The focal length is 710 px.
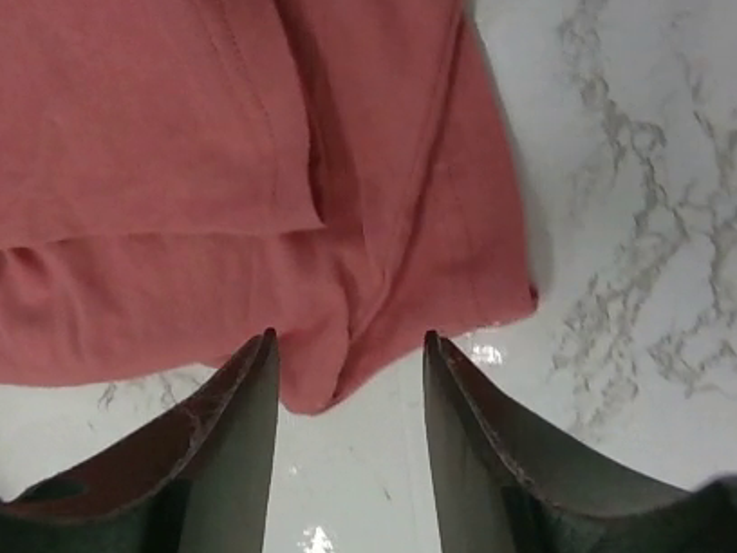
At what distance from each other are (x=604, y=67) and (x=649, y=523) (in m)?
0.145

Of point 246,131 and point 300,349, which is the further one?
point 300,349

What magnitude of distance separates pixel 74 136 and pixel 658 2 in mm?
174

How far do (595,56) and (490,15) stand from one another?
2.8 cm

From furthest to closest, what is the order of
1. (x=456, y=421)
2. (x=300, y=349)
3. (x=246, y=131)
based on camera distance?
(x=300, y=349) → (x=246, y=131) → (x=456, y=421)

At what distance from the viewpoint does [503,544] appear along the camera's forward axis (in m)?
0.070

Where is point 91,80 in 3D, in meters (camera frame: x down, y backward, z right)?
(-0.060, -0.212, -0.085)

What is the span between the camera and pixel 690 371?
0.603ft

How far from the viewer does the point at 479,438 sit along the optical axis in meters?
0.092

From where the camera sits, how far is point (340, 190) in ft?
0.647

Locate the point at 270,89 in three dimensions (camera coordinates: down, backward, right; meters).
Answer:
(-0.050, -0.188, -0.026)

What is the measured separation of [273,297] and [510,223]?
0.076 meters

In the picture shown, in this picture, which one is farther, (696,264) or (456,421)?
(696,264)

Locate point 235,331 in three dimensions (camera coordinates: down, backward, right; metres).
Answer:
(0.018, -0.231, -0.043)

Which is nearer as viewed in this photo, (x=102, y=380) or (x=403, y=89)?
(x=403, y=89)

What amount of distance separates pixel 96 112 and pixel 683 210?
17.2cm

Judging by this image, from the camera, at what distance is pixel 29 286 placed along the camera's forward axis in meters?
0.272

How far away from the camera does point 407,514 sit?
0.797 feet

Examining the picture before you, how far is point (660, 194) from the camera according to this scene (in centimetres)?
17.1

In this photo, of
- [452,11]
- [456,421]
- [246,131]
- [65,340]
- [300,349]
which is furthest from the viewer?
[65,340]

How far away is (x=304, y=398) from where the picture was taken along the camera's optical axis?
0.729 ft

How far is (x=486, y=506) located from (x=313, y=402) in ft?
0.482

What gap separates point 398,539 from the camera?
0.249 metres
